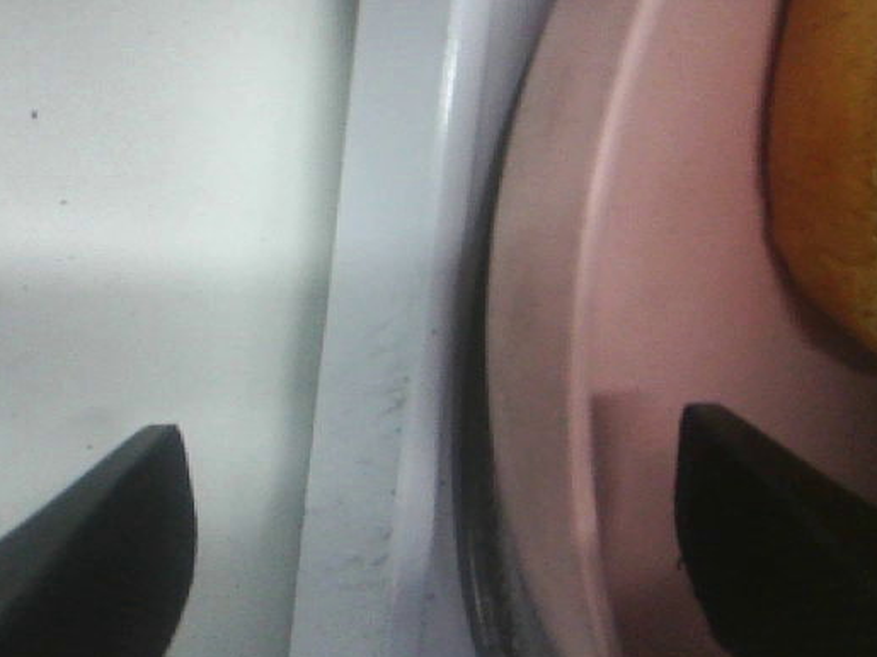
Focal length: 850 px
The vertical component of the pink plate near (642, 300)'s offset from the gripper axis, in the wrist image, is 10 millimetres up.
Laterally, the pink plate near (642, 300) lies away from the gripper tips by 40 millimetres to the right.
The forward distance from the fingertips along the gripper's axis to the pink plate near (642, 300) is 36 millimetres.
